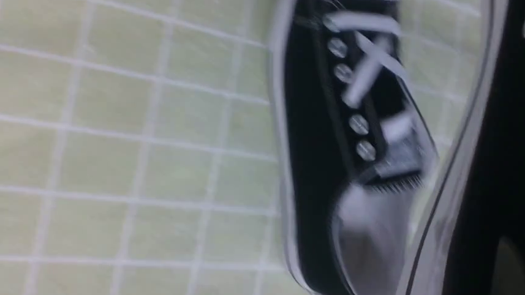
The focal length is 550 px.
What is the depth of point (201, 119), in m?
0.37
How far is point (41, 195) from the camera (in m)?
0.33
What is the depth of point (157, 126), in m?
0.36
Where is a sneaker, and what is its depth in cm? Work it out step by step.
Position in the image: (356, 145)
Edges: (275, 122), (418, 110)
Size in pixels = sqrt((418 - 275)^2 + (122 - 110)^2) = 144 px
Real size ≈ 9.4 cm
Depth = focal length * real size / size in pixels = 550 * 9.4 / 144 = 35.9 cm
